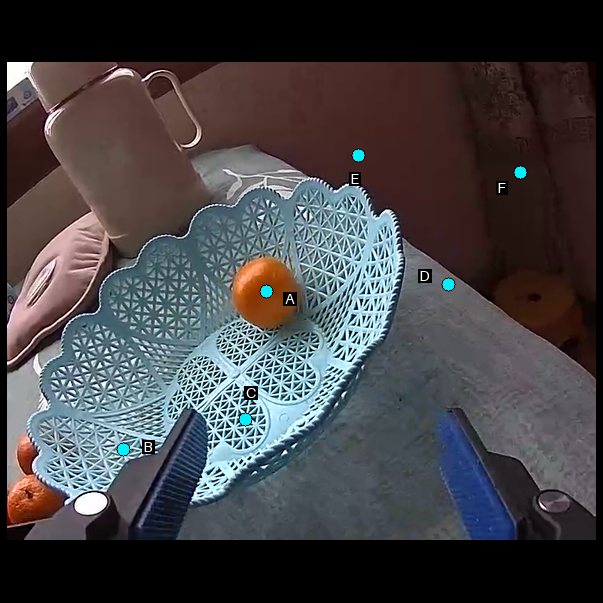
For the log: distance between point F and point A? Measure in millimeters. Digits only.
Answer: 776
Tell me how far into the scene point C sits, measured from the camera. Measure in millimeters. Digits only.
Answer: 214
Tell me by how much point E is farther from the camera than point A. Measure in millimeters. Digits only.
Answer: 560
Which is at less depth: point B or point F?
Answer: point B
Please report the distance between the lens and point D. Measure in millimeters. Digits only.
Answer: 227
